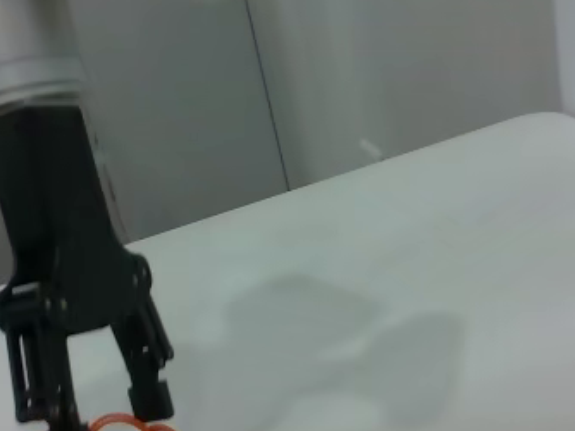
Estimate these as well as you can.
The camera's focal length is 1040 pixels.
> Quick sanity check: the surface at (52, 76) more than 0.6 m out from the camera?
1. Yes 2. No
2.
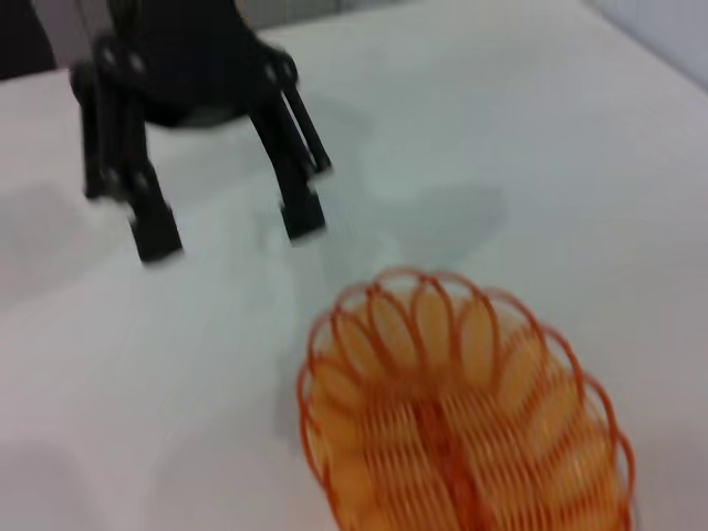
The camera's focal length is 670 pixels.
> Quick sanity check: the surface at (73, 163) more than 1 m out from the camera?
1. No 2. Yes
1.
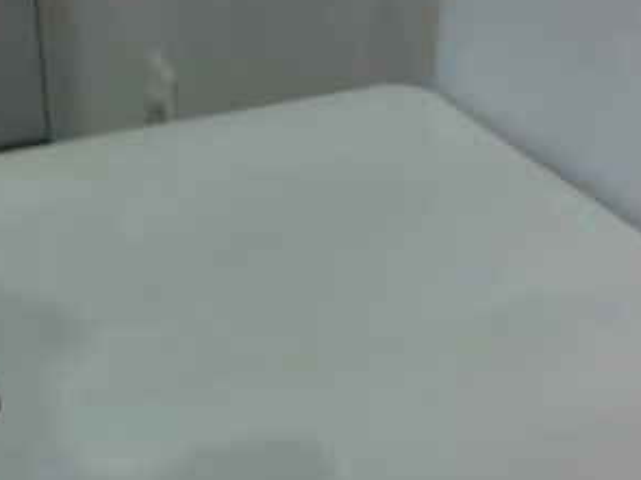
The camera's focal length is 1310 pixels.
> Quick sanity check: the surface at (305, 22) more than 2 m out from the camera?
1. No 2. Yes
1.
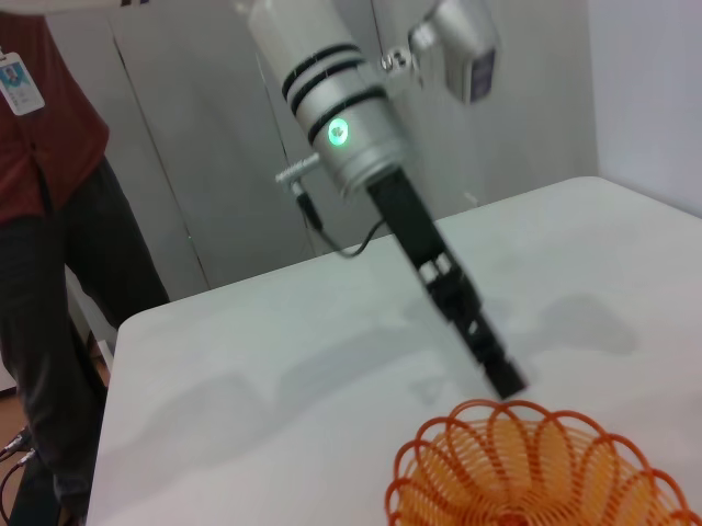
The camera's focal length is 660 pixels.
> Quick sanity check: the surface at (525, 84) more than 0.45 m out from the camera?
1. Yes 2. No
1.
